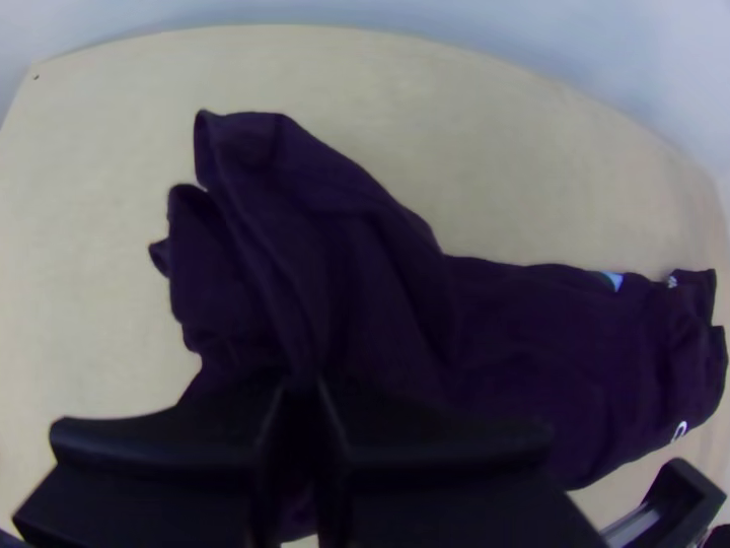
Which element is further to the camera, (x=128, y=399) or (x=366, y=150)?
(x=366, y=150)

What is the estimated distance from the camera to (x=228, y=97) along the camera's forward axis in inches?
9.26

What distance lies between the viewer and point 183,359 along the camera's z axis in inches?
7.41

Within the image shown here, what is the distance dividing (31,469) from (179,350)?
0.559ft

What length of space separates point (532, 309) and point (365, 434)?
222 mm

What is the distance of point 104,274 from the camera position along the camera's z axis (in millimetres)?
187

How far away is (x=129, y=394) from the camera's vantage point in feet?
0.573

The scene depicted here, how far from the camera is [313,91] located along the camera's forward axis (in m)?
0.251

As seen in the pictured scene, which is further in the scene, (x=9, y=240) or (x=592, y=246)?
(x=592, y=246)

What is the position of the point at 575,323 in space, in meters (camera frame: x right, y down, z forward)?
(0.169, 0.037, 0.240)

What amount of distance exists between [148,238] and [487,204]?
0.248 metres

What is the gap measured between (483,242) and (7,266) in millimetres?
375

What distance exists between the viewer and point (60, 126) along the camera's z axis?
19.9 centimetres

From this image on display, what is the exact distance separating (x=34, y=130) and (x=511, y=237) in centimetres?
43.0

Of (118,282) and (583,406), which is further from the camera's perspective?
(583,406)

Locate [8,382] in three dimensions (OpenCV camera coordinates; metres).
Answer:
(-0.261, 0.083, 0.148)

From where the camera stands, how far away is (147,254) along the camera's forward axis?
197mm

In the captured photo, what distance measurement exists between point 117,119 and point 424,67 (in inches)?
10.82

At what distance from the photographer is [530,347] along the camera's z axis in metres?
0.224

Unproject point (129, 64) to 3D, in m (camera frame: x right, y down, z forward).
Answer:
(-0.206, -0.200, 0.225)

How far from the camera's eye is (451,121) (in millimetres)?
272
